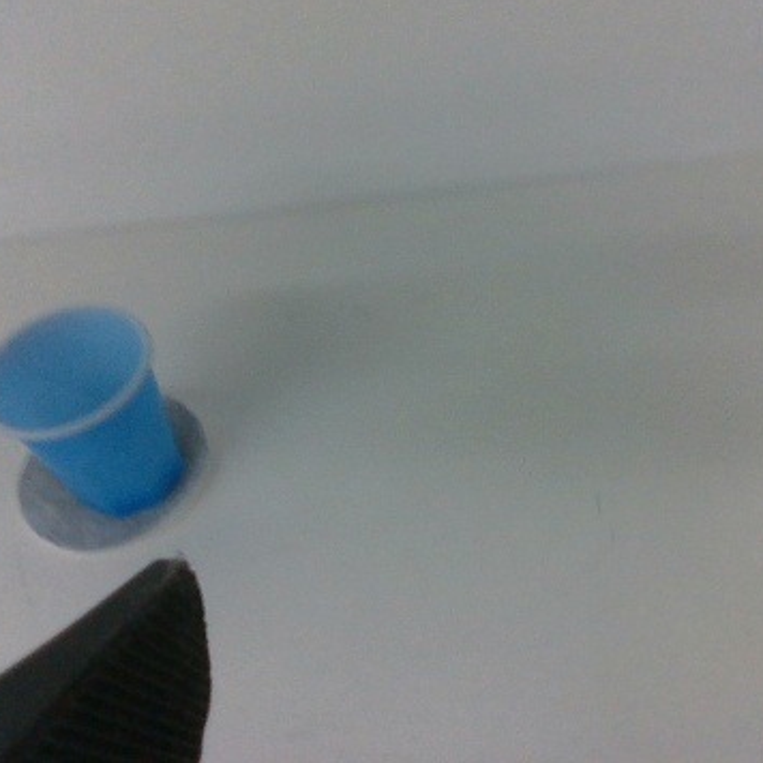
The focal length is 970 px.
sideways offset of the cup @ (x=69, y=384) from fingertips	Left by 168 millimetres.
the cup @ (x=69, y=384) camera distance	416 millimetres.
